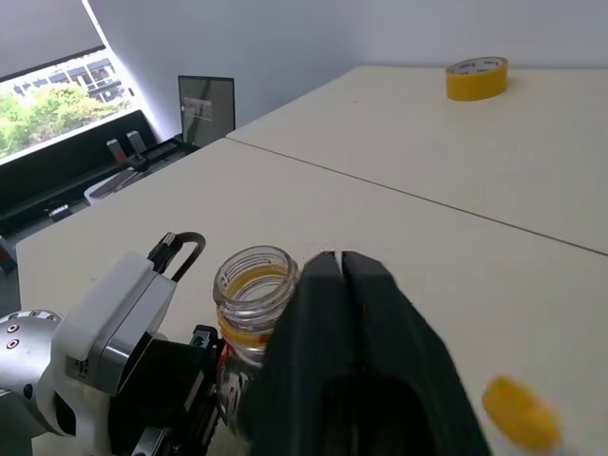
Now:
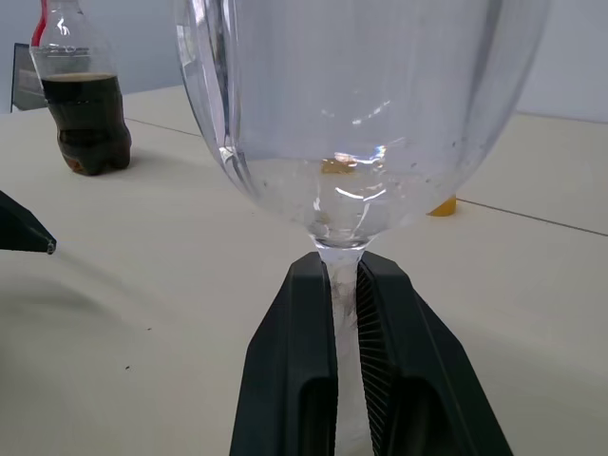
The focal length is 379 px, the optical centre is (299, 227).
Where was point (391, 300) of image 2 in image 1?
on the gripper
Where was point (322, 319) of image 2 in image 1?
on the gripper
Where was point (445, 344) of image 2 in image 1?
on the gripper
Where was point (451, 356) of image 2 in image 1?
on the gripper
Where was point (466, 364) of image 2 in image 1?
on the gripper
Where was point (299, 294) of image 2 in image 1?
on the gripper
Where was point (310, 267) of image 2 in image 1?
on the gripper
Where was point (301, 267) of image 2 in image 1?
on the gripper
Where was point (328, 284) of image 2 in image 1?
on the gripper
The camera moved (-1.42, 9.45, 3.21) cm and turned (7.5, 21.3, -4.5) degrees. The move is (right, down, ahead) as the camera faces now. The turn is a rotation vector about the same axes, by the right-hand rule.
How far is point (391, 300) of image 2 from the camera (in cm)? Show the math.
Match in image 1: it moves with the camera, so can't triangulate
Estimated depth ≈ 7.1 cm
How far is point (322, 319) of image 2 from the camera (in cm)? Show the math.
Match in image 1: it moves with the camera, so can't triangulate
Estimated depth ≈ 6.8 cm
